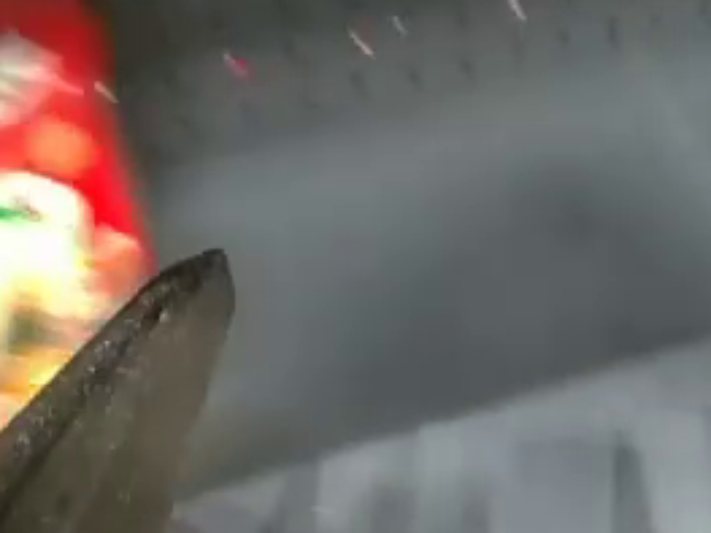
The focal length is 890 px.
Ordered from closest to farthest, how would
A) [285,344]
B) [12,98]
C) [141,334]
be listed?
[141,334] → [12,98] → [285,344]

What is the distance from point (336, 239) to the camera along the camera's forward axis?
38.2cm

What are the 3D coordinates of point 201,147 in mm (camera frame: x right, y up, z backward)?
(-66, 52, -417)

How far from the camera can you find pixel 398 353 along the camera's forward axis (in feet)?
1.121

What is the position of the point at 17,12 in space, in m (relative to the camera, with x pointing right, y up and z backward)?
(-0.109, 0.083, -0.322)

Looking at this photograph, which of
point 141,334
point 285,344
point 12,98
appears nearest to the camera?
point 141,334

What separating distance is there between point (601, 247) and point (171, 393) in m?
0.281

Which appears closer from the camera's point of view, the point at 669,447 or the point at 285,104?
the point at 669,447

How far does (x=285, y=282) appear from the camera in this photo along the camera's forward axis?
371mm

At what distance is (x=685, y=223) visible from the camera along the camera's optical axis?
365 millimetres

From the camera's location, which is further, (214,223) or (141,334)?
(214,223)

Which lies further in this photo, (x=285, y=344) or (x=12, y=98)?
(x=285, y=344)

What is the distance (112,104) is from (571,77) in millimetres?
210

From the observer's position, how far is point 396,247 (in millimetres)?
375

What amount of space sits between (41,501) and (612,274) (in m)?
0.299

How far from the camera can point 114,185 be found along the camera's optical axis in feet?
1.070

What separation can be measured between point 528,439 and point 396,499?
0.052 meters

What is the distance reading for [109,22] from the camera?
0.370 meters

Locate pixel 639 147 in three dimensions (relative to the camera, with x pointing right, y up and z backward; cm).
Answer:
(13.1, 5.5, -39.5)

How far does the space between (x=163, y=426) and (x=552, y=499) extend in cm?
21.6

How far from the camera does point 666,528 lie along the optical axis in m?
0.284

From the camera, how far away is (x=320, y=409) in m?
0.331

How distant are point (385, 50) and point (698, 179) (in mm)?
151
